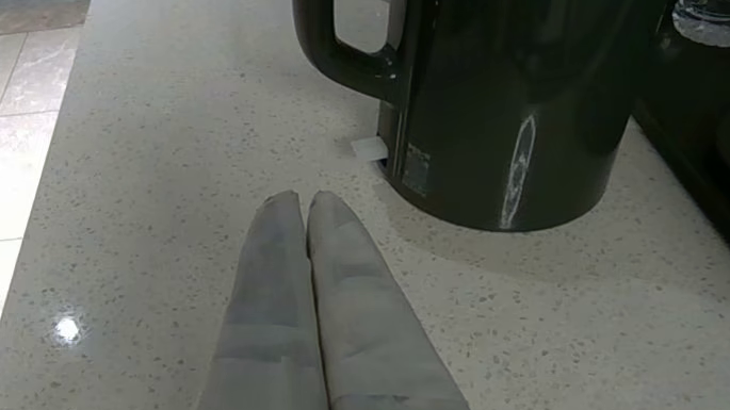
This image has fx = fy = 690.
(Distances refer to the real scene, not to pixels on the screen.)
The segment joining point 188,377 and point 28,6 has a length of 129.5 inches.
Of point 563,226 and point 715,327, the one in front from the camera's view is point 715,327.
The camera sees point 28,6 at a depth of 121.9 inches.
